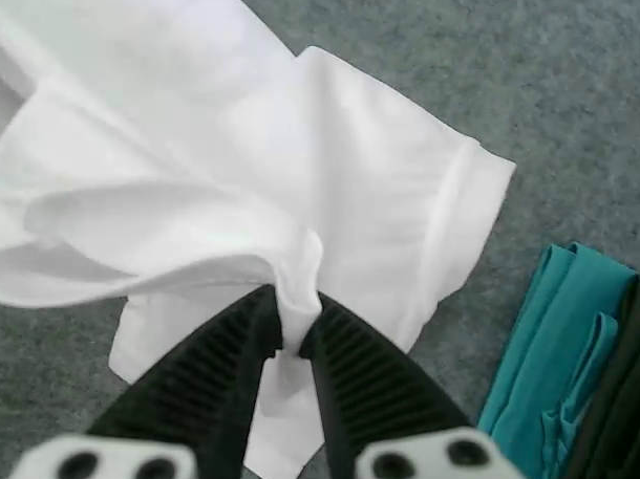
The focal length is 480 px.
Relative to the camera, the surface at (x=509, y=449) sits at a depth of 24 centimetres.
Out of the surface at (x=346, y=379) and the surface at (x=297, y=435), the one further from the camera is the surface at (x=297, y=435).
Along the camera's viewing axis, the surface at (x=558, y=102) is 25 centimetres out.
The surface at (x=525, y=425) has a depth from the camera of 24 centimetres.
The distance between the camera and the surface at (x=605, y=37) comes out to 25 centimetres.
The direct distance between the surface at (x=605, y=37) and the surface at (x=297, y=435) works out to 26 centimetres.
The 3D distance between the surface at (x=525, y=425) and the surface at (x=639, y=394) comes to 6 centimetres.
The distance between the lens and the surface at (x=639, y=394) is 23 centimetres.
